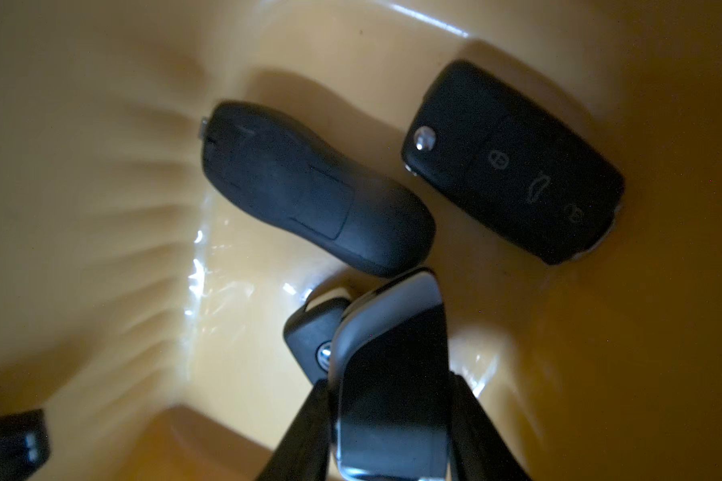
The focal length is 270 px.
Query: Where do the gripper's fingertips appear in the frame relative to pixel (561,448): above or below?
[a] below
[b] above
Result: b
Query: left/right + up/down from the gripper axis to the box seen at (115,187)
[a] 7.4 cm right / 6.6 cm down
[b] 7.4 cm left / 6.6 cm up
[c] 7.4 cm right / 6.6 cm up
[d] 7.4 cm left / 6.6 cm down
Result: b
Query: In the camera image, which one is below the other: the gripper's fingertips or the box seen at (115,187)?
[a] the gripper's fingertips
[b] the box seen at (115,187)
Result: a
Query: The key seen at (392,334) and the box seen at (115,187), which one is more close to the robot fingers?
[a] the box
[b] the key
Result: b
